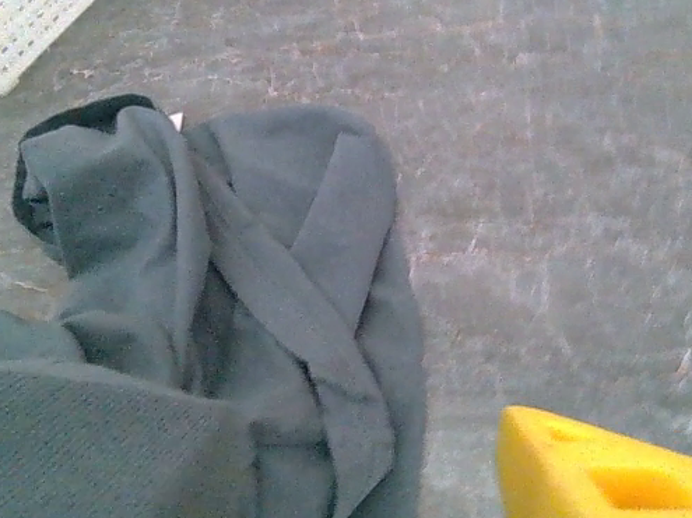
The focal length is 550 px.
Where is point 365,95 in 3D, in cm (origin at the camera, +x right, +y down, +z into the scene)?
(1.4, -11.3, 37.0)

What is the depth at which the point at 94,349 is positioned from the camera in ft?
0.756

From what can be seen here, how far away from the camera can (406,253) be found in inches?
12.04

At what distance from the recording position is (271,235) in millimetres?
315

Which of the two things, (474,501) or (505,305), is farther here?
(505,305)

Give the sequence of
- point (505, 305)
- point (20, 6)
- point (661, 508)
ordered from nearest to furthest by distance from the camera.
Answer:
point (661, 508) → point (505, 305) → point (20, 6)

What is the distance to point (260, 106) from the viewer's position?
383 millimetres

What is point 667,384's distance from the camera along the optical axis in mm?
247

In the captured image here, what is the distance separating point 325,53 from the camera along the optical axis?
39.8 centimetres

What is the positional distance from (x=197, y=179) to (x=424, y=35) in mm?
195

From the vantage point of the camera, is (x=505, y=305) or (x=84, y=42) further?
(x=84, y=42)

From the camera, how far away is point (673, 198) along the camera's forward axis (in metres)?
0.290

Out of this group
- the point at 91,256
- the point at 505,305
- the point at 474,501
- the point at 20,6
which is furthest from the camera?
the point at 20,6

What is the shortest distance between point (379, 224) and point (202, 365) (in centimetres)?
11.7

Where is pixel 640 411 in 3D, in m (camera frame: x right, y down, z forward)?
(0.133, 0.069, 0.244)

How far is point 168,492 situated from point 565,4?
1.363 ft

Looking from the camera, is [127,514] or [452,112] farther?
[452,112]

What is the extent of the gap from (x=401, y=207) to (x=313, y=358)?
11.6 centimetres

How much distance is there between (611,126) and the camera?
0.320m

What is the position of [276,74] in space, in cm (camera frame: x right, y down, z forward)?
(-5.1, -13.6, 39.6)

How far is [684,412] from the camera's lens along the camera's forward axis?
9.47 inches

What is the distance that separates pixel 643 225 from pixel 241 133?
0.244 m

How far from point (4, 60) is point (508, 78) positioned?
381 millimetres
